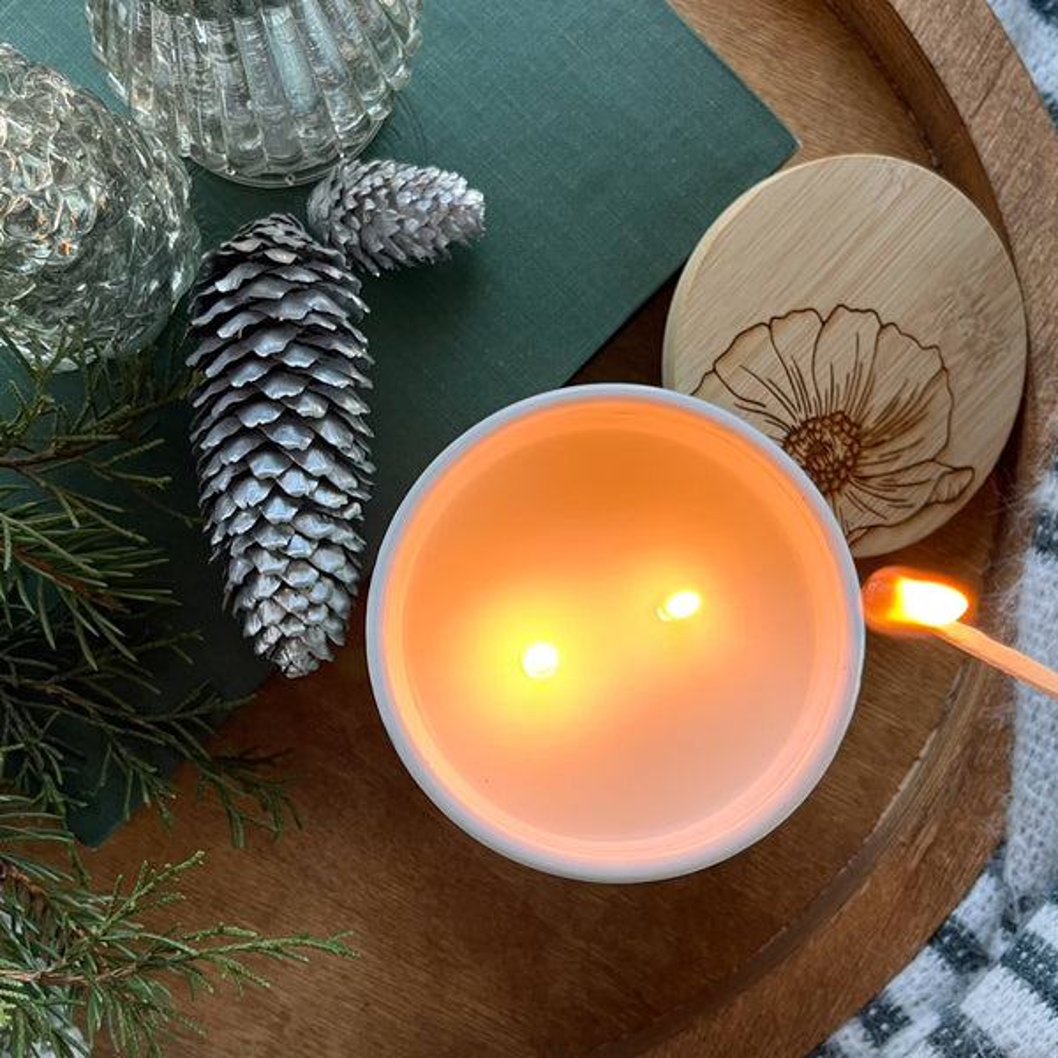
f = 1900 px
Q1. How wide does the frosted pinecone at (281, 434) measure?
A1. 3.4 centimetres.

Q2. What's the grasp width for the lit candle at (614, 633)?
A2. 9.1 centimetres.

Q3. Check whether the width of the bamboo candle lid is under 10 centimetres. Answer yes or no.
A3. Yes.

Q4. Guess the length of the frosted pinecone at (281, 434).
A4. 8.9 centimetres.

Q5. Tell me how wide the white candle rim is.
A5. 8.8 centimetres.

